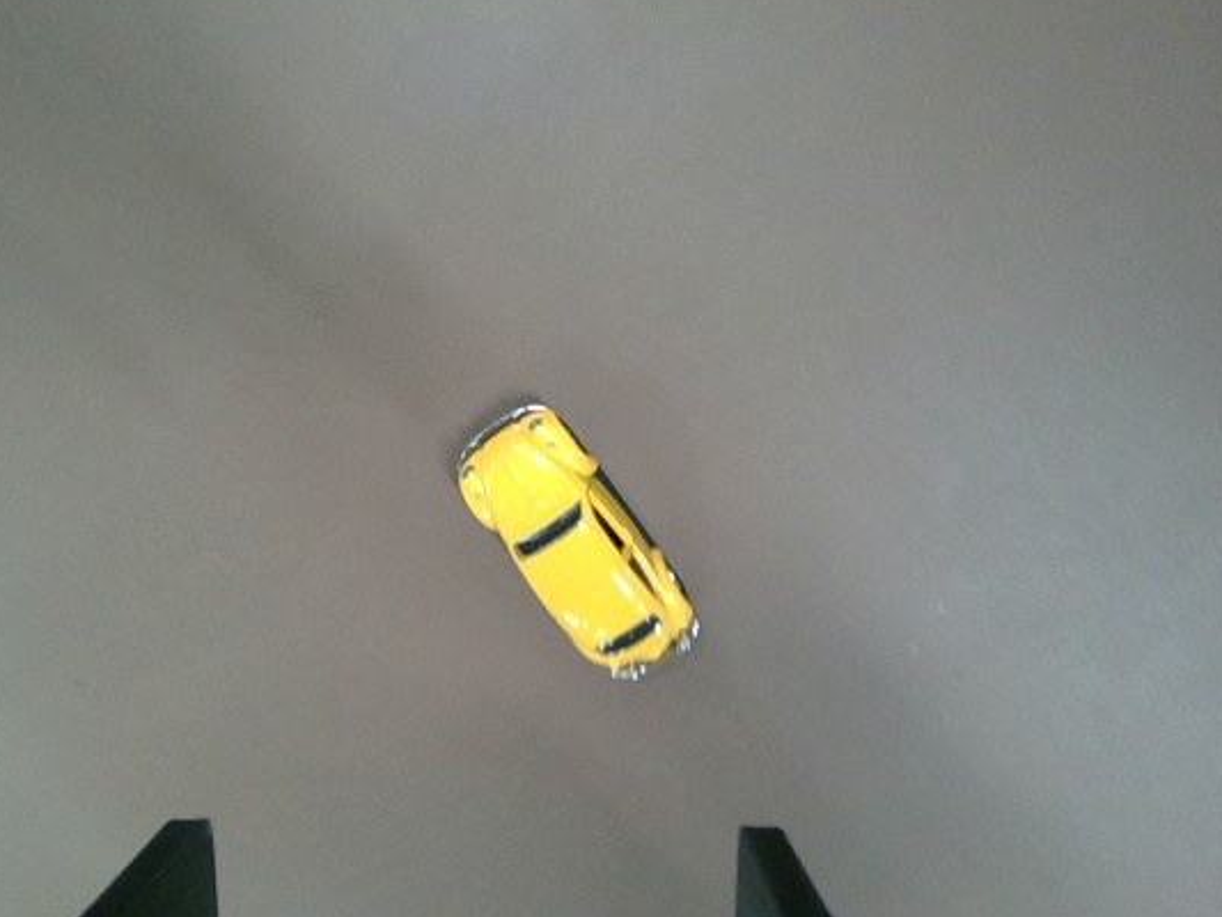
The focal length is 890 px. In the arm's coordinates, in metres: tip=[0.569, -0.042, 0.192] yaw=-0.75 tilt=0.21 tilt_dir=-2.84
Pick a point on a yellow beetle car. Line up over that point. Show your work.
Yellow beetle car: pixel (581, 544)
Going straight down, the gripper lands at: (553, 559)
Offset right in the image ≈ 0.010 m
Offset up in the image ≈ 0.005 m
Image right, in the arm's axes = (cos(yaw), sin(yaw)) = (cos(-0.75), sin(-0.75)) = (0.732, -0.682)
Image up, in the arm's axes = (-sin(yaw), cos(yaw)) = (0.682, 0.732)
Move = offset right × image right + offset up × image up = 0.010 × (0.732, -0.682) + 0.005 × (0.682, 0.732) = (0.011, -0.003) m
Goal = tip + move = (0.569, -0.042) + (0.011, -0.003) = (0.580, -0.045) m
Length of the move = √(0.011² + (-0.003)²) = 0.011 m
Lined up before the move (within 0.02 m)? 0.011 < 0.02, so yes
